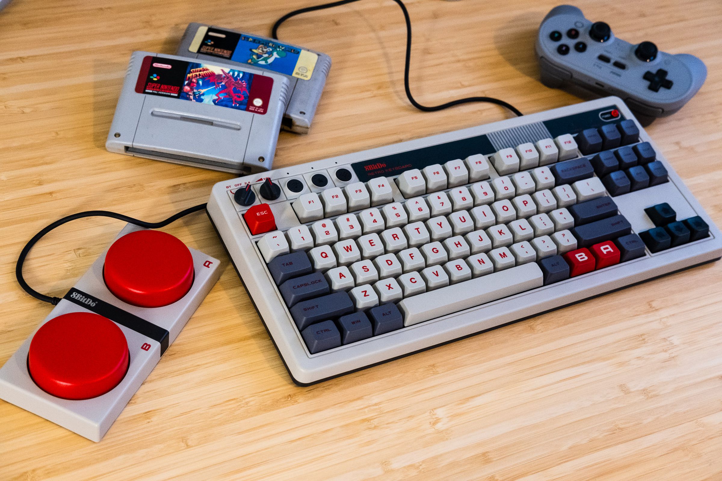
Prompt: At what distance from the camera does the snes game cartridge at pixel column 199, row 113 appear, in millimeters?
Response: About 762 millimeters.

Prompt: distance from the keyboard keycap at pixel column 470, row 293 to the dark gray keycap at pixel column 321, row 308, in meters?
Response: About 0.109 meters.

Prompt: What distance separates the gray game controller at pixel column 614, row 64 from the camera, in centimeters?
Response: About 86.3 centimeters.

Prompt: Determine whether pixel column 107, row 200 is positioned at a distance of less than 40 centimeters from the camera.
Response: Nope.

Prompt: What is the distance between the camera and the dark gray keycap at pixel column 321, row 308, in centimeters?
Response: About 67.8 centimeters.

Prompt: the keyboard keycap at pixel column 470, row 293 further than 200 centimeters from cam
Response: Nope.

